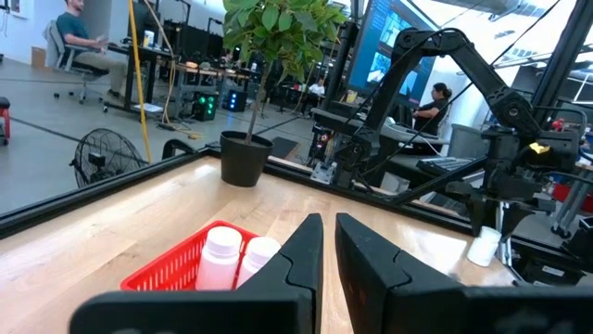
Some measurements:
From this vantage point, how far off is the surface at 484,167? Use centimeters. Roughly 59.7 centimeters.
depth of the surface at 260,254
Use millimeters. Roughly 307 millimeters.
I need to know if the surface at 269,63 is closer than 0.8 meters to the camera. Yep.
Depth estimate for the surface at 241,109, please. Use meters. Roughly 4.981 meters.
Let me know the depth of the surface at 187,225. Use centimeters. Roughly 45.9 centimeters.
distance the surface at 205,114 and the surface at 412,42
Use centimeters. Roughly 407.9 centimeters.
